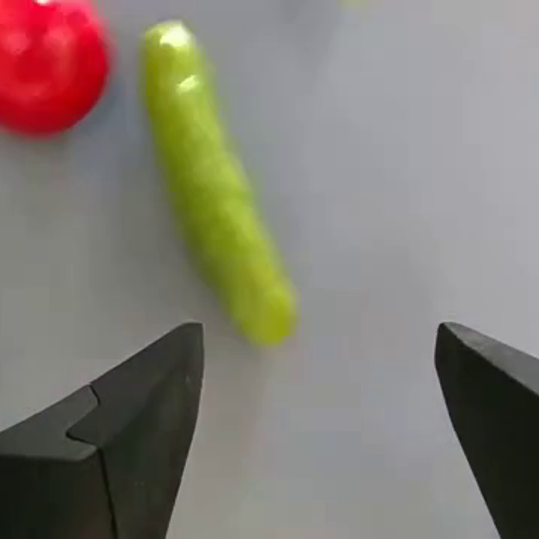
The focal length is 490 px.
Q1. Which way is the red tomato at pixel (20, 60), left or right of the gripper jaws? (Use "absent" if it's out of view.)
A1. Left.

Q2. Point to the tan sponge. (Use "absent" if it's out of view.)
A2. absent

